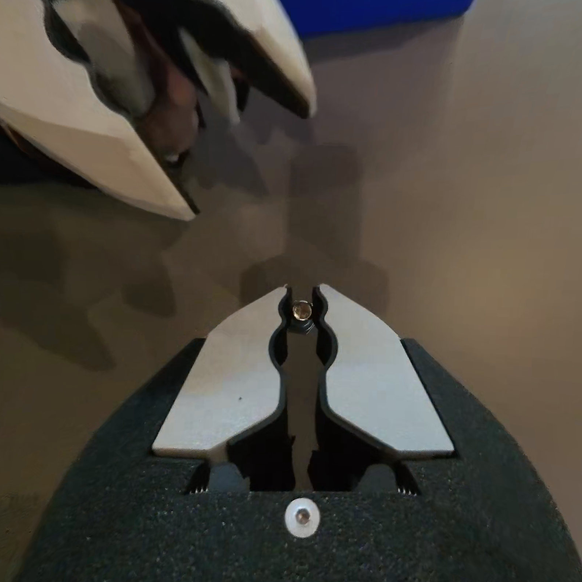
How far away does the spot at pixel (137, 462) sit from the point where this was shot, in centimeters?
Approximately 5.9 centimeters
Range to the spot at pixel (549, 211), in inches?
Approximately 8.0 inches
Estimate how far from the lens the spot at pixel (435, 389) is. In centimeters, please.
Approximately 7.2 centimeters
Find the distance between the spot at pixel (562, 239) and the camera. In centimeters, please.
Approximately 19.6 centimeters
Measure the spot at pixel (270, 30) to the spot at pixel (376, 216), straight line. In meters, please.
Approximately 0.138 meters
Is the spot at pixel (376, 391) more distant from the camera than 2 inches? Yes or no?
Yes
